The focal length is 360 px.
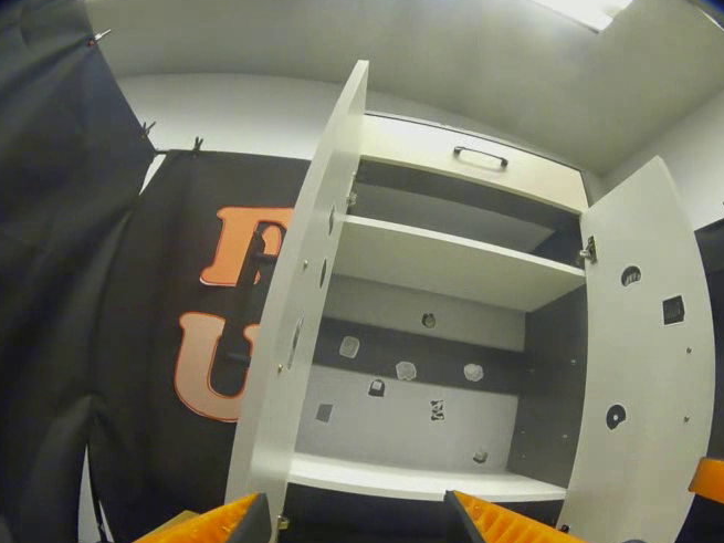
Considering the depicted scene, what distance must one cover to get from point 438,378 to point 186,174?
3.703 ft

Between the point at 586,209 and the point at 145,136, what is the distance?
1.30 m

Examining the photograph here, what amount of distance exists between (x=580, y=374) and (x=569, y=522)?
0.956 feet

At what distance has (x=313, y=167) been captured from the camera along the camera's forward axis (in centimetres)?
29.7

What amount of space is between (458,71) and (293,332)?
2061 mm

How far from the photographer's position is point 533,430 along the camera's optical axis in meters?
0.59

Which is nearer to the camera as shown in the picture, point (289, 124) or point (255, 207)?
point (255, 207)

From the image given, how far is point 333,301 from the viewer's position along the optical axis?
0.77 m

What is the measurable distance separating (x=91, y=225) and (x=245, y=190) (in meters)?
0.53

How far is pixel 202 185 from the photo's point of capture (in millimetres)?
1124

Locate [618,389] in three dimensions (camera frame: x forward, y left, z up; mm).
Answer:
(391, -380, -177)

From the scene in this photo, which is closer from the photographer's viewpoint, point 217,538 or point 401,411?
point 217,538

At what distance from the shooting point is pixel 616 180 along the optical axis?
1.86 m

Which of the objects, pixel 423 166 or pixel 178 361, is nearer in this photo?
pixel 423 166

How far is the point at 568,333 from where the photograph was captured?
1.934ft

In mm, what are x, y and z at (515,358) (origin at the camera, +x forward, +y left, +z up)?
(745, -360, -219)

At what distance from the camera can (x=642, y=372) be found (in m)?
0.35

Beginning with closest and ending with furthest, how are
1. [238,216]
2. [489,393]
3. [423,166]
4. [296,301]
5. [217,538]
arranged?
[217,538]
[296,301]
[423,166]
[489,393]
[238,216]

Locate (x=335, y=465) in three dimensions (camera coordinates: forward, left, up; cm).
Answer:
(53.1, 4.6, -38.1)

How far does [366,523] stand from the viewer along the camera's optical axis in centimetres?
56.0

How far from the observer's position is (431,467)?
637 millimetres

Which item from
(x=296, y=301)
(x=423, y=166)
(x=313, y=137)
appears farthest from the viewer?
(x=313, y=137)

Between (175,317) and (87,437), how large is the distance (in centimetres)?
50.1
